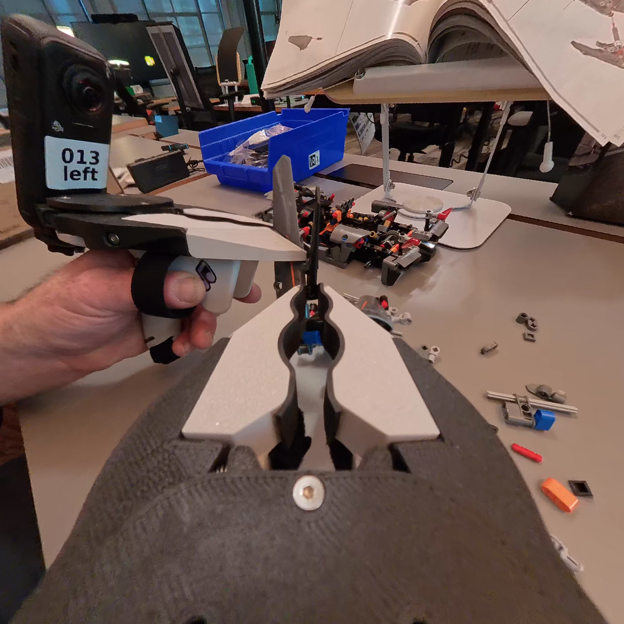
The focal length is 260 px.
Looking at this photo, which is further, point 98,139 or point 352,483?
point 98,139

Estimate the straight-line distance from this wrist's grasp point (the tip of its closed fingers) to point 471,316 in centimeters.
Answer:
19.3

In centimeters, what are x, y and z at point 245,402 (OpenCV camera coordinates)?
(-1.8, 2.4, 7.1)

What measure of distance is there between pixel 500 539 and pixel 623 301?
0.350 metres

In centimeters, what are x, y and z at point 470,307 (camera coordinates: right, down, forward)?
(16.3, -0.5, 27.0)

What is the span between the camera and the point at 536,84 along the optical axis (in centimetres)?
25.7

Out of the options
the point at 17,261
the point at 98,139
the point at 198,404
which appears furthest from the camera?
the point at 17,261

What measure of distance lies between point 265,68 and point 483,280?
1042 millimetres

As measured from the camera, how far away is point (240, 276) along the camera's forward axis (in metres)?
0.193

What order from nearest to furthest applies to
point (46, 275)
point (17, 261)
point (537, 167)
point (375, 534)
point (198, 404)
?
point (375, 534) < point (198, 404) < point (46, 275) < point (17, 261) < point (537, 167)

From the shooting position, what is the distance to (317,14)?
34.5 centimetres

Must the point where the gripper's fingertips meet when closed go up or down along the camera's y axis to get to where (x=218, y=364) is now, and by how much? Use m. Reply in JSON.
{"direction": "down", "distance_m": 0.031}

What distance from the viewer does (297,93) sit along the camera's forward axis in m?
0.378

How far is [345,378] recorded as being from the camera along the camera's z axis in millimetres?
79

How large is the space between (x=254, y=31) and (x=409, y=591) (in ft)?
4.037

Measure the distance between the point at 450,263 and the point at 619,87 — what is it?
18.9 centimetres

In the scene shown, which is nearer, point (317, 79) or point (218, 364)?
point (218, 364)

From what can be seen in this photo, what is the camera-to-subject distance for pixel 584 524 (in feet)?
0.477

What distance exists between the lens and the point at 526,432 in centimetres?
18.1

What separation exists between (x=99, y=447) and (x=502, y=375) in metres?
0.323

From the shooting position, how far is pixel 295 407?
0.078 metres

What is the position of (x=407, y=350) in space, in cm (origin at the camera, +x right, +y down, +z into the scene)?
(3.2, 1.3, 8.9)

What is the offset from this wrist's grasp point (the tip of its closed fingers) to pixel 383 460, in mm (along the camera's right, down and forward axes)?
(15, 48, -95)

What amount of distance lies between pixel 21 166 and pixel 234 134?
580mm

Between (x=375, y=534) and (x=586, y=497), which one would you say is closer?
(x=375, y=534)

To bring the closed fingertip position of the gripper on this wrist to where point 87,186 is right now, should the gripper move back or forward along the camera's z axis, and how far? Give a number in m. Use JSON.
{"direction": "forward", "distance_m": 0.026}

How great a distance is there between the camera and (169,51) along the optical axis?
1254 millimetres
